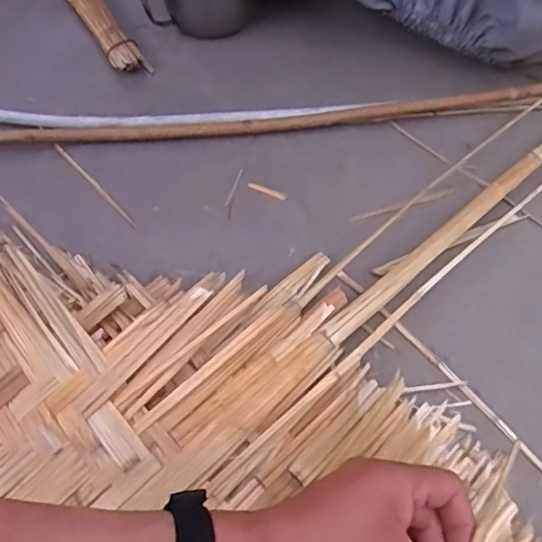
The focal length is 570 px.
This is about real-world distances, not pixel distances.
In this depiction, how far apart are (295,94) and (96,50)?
291 mm

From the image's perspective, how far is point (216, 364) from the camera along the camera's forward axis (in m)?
0.48

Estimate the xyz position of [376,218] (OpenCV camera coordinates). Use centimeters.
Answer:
(10.8, -5.6, 60.5)

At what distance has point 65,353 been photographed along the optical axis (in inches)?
18.71

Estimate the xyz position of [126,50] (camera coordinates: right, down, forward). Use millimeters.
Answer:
(-189, -289, 717)

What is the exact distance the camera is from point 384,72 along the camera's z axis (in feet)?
2.46

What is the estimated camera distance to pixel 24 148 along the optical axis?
0.65 m

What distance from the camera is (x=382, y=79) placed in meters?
0.75

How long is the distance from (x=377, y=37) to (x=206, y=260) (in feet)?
1.25

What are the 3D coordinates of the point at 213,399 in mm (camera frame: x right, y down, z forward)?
(-48, 105, 467)

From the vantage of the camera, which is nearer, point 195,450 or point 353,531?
point 353,531

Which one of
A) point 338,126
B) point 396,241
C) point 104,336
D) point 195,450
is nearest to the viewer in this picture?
point 195,450

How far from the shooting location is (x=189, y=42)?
0.76 m

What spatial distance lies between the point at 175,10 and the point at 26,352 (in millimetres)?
506

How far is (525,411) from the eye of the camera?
0.51 meters

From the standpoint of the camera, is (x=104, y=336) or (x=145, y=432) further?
(x=104, y=336)

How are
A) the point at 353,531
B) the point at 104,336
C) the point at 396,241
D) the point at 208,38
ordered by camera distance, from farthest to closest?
the point at 208,38, the point at 396,241, the point at 104,336, the point at 353,531

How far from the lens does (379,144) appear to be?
0.65 metres

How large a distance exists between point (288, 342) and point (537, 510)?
0.22 metres

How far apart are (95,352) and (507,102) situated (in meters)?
0.53

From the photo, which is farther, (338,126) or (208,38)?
(208,38)

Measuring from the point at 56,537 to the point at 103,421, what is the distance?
0.19 meters

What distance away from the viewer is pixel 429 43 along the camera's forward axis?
726mm
